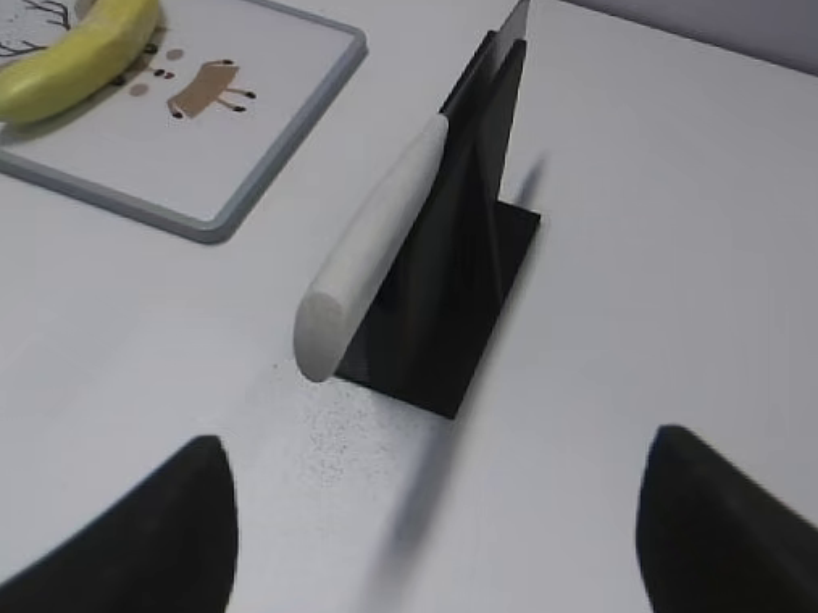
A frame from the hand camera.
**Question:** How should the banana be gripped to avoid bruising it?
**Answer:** Gently, around its middle.

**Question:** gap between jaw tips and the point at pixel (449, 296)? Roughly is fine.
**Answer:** 12 inches.

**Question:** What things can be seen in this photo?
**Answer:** A banana, a white board with a grey rim and a cartoon drawing, a black stand, a long white object, a white tabletop and two dark gripper fingers are in view.

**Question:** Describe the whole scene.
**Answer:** A black stand with upright panels sits on a white tabletop, with a long white object with a rounded end leaning along it. At the upper left, a yellow banana lies on a white board with a grey rim and a cartoon animal drawing. Two dark, blurry gripper fingers show at the bottom corners.

